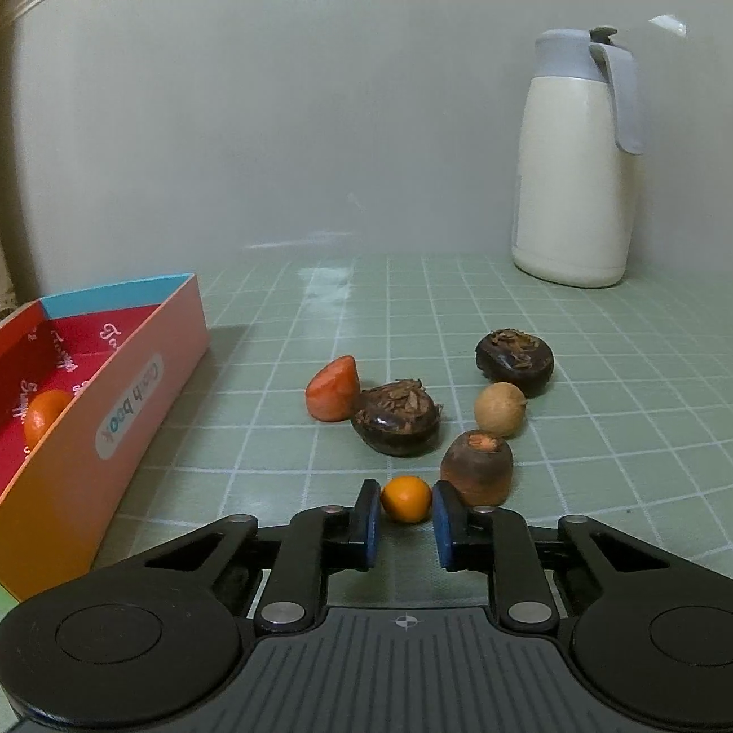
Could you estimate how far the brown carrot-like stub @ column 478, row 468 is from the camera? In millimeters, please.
159 mm
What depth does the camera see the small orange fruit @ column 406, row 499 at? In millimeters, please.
154 mm
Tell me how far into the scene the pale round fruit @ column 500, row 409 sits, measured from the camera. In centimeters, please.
19 cm
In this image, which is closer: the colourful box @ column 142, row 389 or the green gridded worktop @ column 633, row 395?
the colourful box
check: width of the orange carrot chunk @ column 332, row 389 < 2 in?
yes
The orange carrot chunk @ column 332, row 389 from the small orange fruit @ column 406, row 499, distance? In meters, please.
0.08 m
